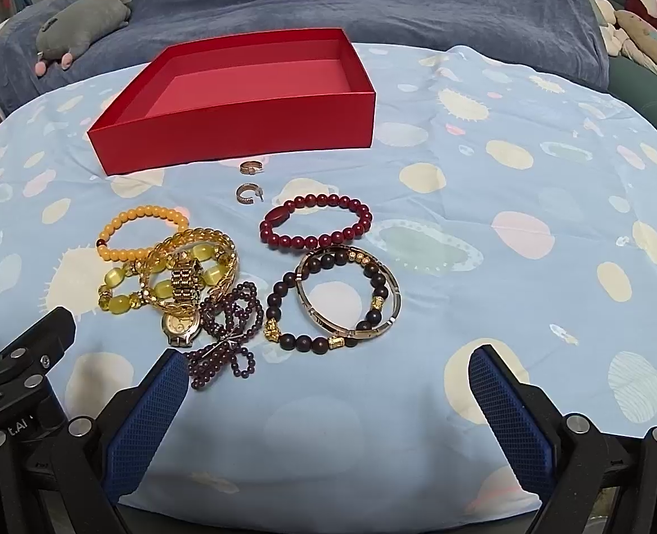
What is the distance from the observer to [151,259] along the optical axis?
0.196 meters

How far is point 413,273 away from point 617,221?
20.6 centimetres

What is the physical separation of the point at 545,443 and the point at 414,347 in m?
0.106

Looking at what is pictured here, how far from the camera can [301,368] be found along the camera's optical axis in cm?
16.2

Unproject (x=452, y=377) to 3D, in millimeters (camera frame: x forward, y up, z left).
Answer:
(156, -54, -60)

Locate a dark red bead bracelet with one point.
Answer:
(314, 221)

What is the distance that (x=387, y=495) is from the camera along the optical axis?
0.407 feet

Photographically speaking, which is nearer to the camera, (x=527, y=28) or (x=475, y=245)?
(x=475, y=245)

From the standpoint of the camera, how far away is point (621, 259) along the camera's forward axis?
0.196 m

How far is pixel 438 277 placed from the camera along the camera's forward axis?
19.3 centimetres

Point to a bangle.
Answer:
(343, 303)

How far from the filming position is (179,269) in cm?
18.6

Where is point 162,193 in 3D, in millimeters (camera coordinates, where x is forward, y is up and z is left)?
(243, 56, 128)

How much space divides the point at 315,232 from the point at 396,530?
171mm

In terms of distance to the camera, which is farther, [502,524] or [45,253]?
[45,253]

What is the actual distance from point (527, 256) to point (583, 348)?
7.1cm

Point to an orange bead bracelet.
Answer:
(142, 230)

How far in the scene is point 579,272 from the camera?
19.1cm

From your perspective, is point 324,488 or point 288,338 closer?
point 324,488

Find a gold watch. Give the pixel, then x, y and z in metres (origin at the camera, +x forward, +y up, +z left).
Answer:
(184,300), at (0.179, -0.019, 0.079)

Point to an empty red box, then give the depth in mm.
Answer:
[243,134], 253 mm

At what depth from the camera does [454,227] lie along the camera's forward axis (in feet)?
0.711
